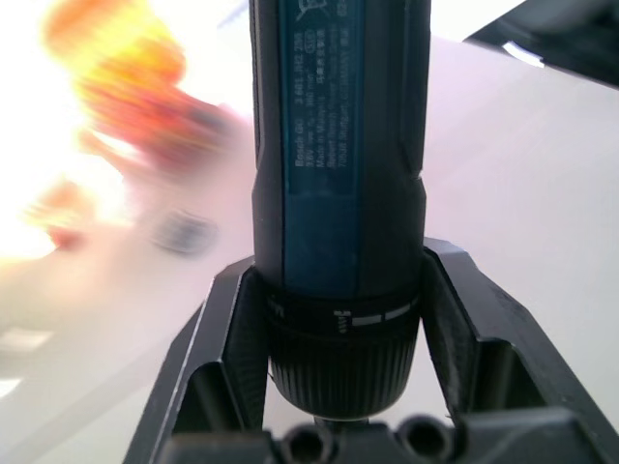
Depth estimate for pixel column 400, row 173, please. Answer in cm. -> 6.8 cm, roughly.
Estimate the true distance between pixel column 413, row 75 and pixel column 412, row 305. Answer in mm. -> Estimated: 45 mm.
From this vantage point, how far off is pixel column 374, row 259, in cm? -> It's roughly 7.0 cm from the lens.
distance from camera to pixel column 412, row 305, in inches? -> Somewhere near 3.1 in.
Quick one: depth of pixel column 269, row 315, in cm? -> About 8.1 cm from the camera.
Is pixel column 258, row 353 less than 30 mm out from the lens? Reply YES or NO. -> NO
